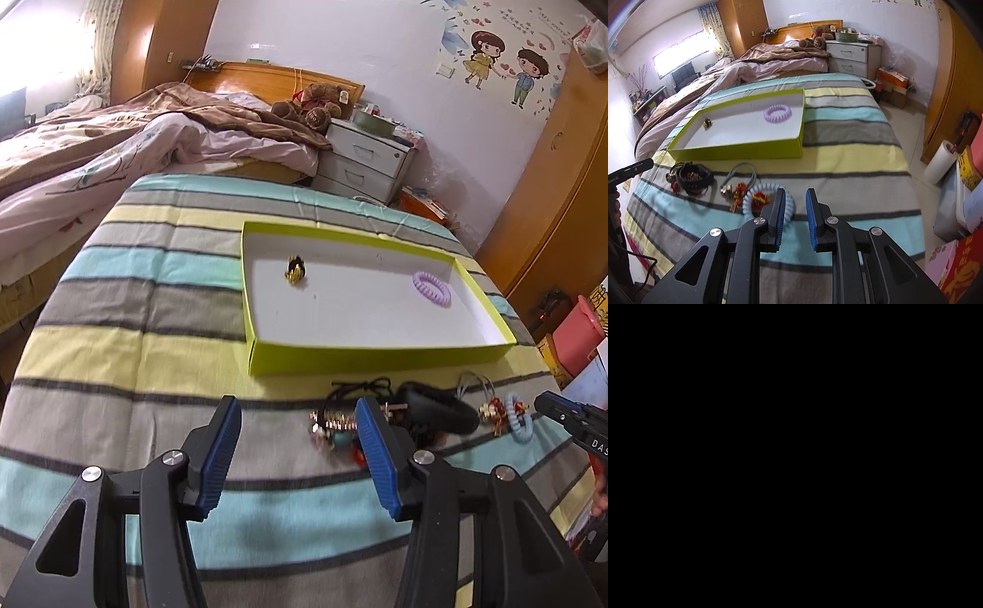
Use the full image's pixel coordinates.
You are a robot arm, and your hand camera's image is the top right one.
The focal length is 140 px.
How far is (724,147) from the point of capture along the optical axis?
181 mm

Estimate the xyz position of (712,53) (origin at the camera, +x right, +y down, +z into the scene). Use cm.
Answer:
(-162.7, -204.9, 196.2)

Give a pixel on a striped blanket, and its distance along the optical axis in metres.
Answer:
[854, 131], 0.200 metres

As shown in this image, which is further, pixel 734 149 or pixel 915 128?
pixel 915 128

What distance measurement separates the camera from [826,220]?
78 mm

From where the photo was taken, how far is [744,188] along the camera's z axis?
0.506 ft

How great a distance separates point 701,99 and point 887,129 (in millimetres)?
830

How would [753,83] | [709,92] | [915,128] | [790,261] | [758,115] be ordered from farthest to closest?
[915,128] → [709,92] → [753,83] → [758,115] → [790,261]

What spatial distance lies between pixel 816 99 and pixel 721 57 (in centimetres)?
285.2

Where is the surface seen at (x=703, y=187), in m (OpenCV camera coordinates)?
(-0.118, 0.040, 0.158)

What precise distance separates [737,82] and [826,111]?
31.02 inches

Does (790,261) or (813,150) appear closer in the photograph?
(790,261)

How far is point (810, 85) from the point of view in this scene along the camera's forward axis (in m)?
0.348

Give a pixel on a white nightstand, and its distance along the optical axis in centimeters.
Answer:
(851, 57), 90.5 centimeters

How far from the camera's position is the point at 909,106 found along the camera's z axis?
3.547 feet

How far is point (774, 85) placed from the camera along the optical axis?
0.387 metres

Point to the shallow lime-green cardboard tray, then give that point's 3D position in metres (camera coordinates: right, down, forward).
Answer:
(739, 152), at (-0.074, -0.006, 0.186)

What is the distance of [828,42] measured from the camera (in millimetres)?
942

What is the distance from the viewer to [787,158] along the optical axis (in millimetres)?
188

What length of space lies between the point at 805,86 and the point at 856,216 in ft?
1.074
